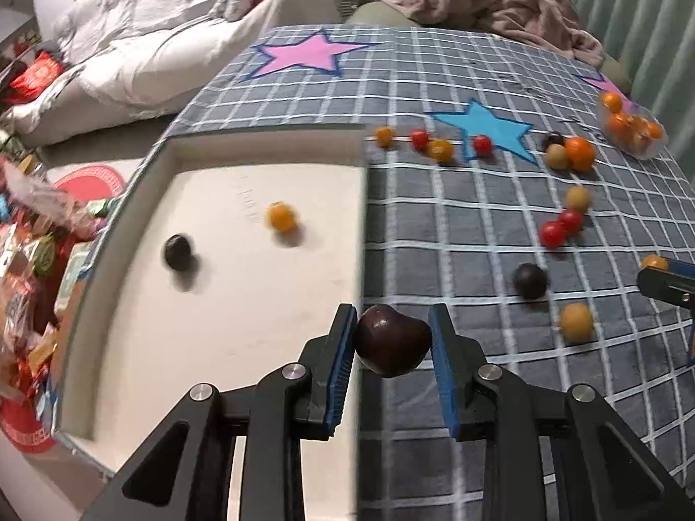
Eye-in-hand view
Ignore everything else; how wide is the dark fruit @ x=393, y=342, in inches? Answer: about 1.1 inches
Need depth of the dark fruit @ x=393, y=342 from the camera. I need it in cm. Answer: about 10.3 centimeters
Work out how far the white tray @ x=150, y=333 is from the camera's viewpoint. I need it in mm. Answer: about 161 millimeters
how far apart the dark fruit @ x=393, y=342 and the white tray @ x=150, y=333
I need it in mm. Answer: about 183 millimeters
